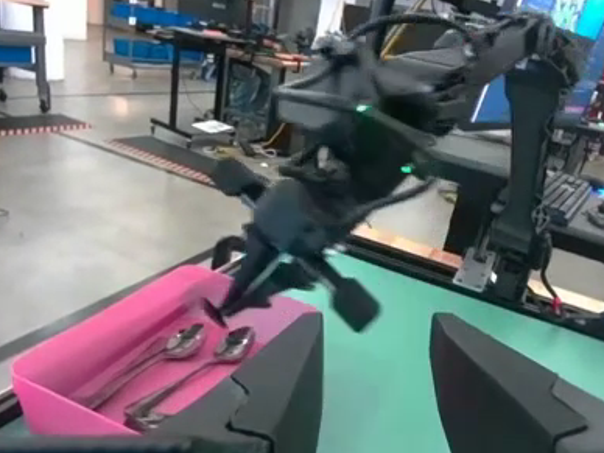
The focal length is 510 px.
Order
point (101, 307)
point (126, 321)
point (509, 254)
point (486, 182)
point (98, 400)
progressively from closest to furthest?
point (98, 400) → point (126, 321) → point (509, 254) → point (486, 182) → point (101, 307)

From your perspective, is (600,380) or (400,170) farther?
(600,380)

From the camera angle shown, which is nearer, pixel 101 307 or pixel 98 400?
pixel 98 400

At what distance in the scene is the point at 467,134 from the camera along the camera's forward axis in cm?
149.7

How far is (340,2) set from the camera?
5183mm

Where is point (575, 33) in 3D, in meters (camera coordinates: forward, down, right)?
(1.166, -0.458, 0.649)

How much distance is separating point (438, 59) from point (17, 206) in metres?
3.172

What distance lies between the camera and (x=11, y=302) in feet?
7.177

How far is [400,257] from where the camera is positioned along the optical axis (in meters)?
0.907

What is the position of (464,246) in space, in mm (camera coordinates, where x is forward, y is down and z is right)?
(1199, 50, 396)

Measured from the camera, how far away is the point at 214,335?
23.92 inches

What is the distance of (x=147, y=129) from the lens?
5.135 metres

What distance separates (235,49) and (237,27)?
0.195 meters

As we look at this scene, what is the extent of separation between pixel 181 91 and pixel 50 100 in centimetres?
133.0

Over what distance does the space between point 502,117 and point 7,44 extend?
4460 millimetres

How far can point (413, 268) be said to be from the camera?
2.856ft

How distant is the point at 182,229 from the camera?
3115 millimetres

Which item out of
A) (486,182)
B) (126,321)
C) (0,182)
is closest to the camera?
(126,321)

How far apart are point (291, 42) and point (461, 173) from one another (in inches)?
176.46

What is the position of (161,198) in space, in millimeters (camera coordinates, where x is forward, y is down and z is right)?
(3528, -188, -957)

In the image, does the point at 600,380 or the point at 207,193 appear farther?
the point at 207,193

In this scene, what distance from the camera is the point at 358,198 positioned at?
422 millimetres

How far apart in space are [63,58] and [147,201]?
368.4 cm
